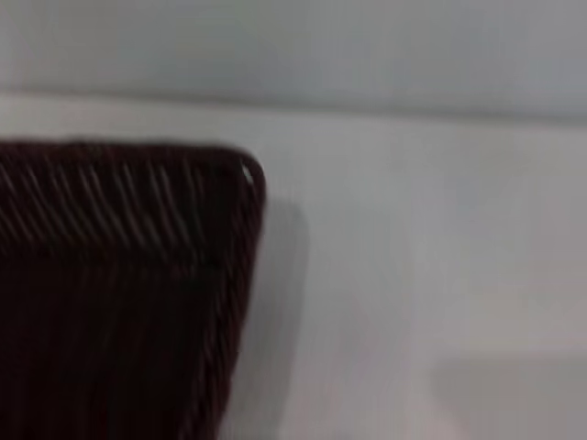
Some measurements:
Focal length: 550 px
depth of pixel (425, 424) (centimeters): 34.1
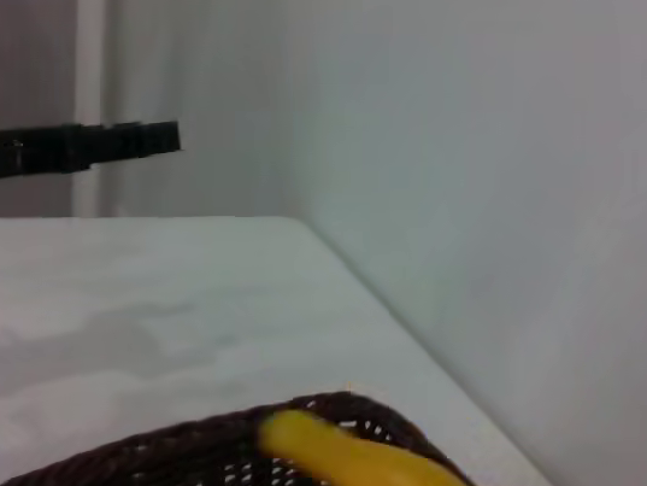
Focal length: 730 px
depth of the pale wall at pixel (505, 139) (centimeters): 55.0
